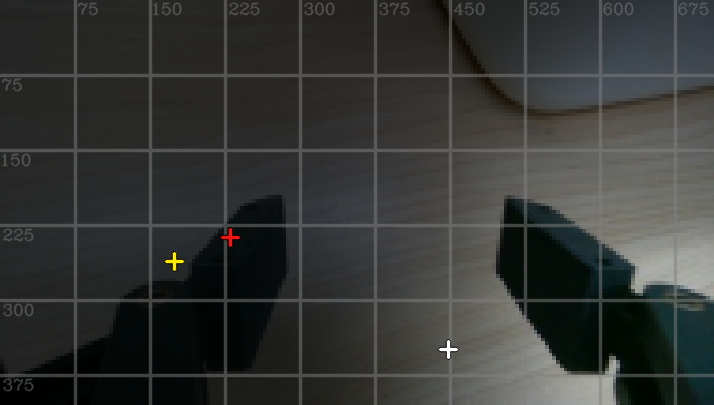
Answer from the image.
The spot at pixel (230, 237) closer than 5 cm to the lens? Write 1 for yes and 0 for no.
0
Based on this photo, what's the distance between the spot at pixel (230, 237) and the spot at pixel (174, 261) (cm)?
6.4 cm.
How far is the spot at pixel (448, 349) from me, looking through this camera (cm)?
13.2 cm.
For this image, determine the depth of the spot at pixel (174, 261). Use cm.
12.9 cm.
